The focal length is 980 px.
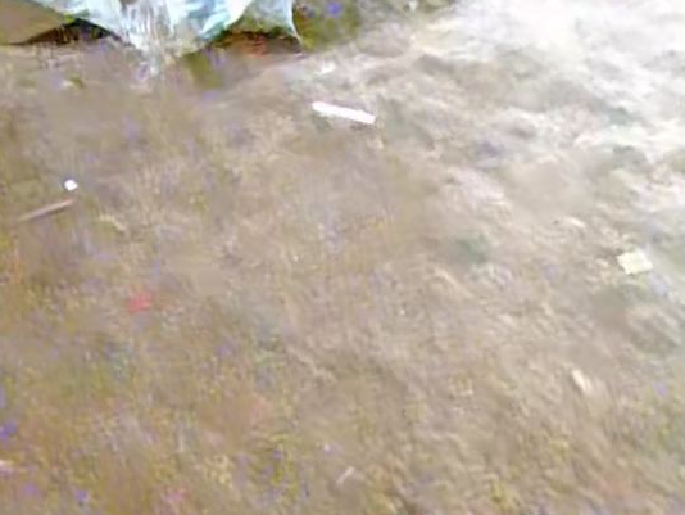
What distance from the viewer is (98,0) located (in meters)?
1.056

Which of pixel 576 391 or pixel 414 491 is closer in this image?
pixel 414 491

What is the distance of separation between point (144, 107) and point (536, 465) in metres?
0.633

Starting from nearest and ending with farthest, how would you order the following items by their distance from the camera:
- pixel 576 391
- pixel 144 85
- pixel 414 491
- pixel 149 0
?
pixel 414 491 → pixel 576 391 → pixel 149 0 → pixel 144 85

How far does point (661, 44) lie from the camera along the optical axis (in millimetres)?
1319

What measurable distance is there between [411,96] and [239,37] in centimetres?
22.1

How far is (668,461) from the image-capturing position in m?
0.872

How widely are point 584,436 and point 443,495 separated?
15.0 centimetres

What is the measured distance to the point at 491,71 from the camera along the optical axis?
4.115 feet

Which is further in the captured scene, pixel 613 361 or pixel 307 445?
pixel 613 361

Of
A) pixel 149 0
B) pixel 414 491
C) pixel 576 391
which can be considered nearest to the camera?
pixel 414 491

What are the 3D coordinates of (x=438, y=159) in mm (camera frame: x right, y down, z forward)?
(109, -114, 1155)

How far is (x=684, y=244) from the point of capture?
109.4 cm

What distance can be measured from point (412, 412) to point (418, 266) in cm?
19.4

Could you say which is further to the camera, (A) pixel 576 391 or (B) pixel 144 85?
(B) pixel 144 85

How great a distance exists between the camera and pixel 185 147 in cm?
123.3

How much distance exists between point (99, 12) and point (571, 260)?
57.3cm

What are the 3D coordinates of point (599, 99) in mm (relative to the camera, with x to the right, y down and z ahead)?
(310, -194, 1234)

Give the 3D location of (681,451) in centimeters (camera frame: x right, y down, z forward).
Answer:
(28.3, 16.2, 87.9)

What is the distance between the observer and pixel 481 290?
3.292ft

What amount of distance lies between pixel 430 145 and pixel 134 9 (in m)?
0.377

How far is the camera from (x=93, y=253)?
100.2cm

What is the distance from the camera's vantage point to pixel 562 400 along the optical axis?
908mm
